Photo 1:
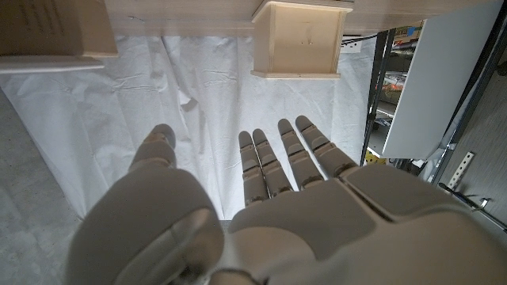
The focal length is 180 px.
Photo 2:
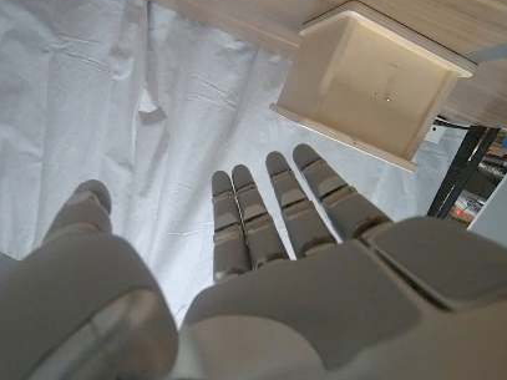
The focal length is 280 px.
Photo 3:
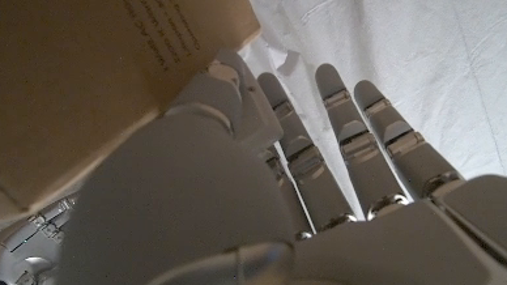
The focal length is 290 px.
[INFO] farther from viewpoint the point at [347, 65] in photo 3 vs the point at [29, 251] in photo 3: the point at [347, 65] in photo 3
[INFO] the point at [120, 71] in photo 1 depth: 728 mm
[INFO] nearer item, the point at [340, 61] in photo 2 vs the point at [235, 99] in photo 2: the point at [340, 61] in photo 2
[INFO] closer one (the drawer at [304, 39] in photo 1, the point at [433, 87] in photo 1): the drawer at [304, 39] in photo 1
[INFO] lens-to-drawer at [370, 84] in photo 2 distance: 333 mm
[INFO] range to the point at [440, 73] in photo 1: 1291 mm
